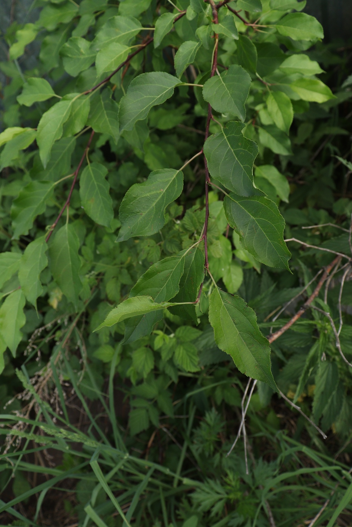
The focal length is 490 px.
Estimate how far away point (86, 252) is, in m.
0.569
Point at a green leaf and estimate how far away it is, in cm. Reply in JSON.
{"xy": [240, 335], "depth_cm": 31.2}
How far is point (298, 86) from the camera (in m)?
0.464
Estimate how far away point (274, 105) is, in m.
0.454
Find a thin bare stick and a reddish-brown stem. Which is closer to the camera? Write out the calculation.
Thin bare stick: at (305, 303), depth ≈ 45.0 cm
Reddish-brown stem: at (71, 189), depth ≈ 40.4 cm
Comparison: 40.4 < 45.0
Closer to the camera: reddish-brown stem
